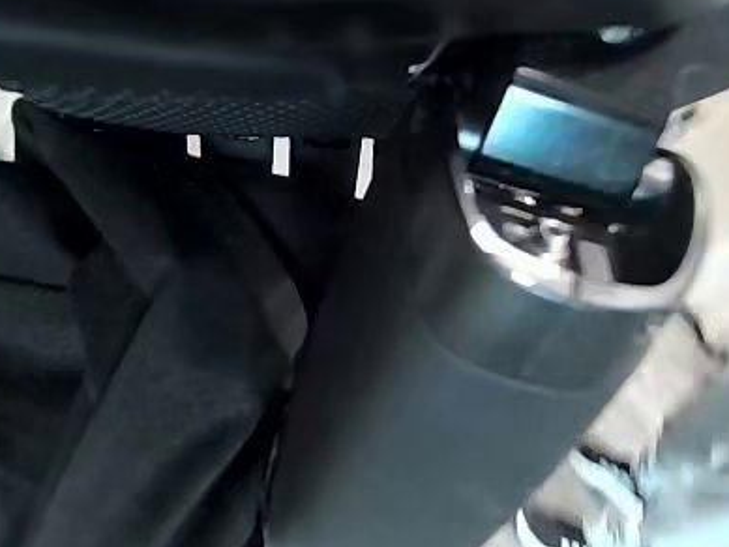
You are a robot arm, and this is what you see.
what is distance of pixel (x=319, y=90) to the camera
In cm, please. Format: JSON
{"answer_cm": 6.9}
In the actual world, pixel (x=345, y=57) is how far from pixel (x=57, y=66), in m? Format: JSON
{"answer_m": 0.032}
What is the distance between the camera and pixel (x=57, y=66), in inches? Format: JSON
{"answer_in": 2.3}
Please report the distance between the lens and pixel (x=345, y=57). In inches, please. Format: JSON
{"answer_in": 2.5}
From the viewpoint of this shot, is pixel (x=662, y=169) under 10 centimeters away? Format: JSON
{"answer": true}
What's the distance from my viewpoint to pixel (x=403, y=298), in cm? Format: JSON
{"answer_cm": 6.7}
